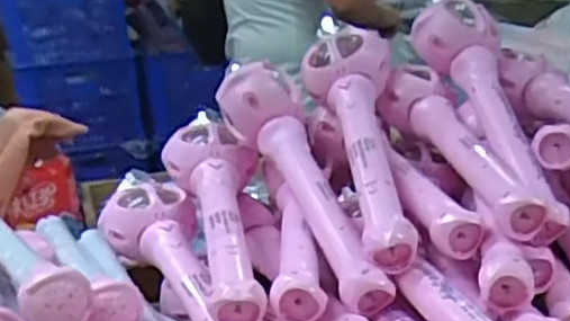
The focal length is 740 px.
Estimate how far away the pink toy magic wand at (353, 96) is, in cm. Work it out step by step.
Opposite edges: (348, 24), (387, 273)
Actual size: about 25.6 cm
Size in pixels = sqrt((387 - 348)^2 + (273 - 24)^2) = 252 px
Distance from the camera = focal length * actual size / size in pixels = 740 * 25.6 / 252 = 75.2 cm
